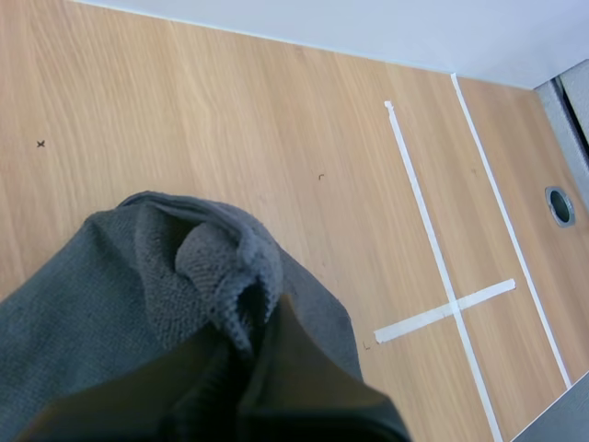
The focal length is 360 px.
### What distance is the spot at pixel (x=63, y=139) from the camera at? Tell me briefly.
Its depth is about 0.233 m.

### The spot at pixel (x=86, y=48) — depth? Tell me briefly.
It's 0.258 m away.

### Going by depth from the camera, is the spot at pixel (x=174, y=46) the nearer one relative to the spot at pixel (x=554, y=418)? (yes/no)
Yes.

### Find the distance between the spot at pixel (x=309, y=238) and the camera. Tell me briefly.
It's about 0.311 m away.

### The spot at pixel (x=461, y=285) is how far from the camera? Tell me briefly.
It's about 0.396 m away.

